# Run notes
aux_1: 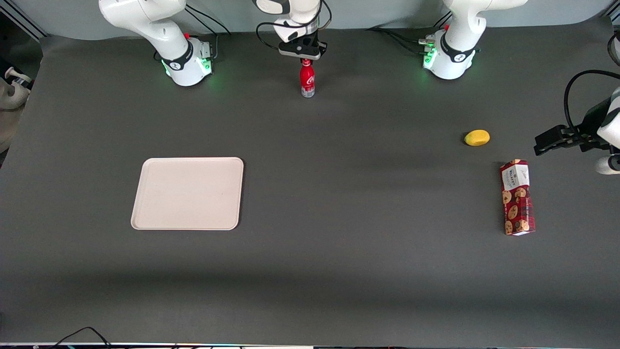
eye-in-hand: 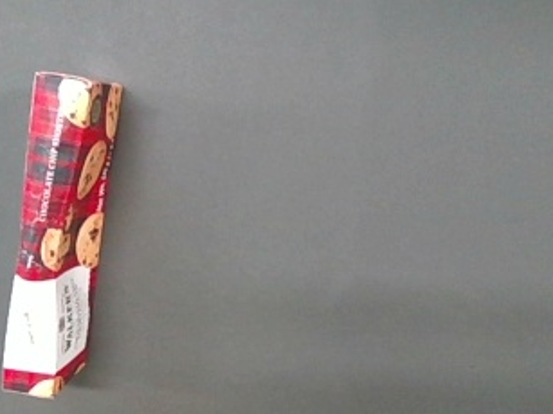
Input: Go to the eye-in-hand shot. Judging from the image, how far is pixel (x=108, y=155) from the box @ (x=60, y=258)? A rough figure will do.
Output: 92 millimetres
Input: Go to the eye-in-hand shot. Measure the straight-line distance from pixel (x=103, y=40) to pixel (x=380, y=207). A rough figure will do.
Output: 253 millimetres
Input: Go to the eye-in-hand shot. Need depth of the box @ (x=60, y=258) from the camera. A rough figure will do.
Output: 489 millimetres
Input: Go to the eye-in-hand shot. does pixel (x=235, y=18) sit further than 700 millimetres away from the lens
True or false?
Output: false
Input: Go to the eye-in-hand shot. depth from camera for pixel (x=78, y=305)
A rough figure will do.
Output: 528 millimetres
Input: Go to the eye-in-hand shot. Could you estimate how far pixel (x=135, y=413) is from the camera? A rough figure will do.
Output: 577 millimetres
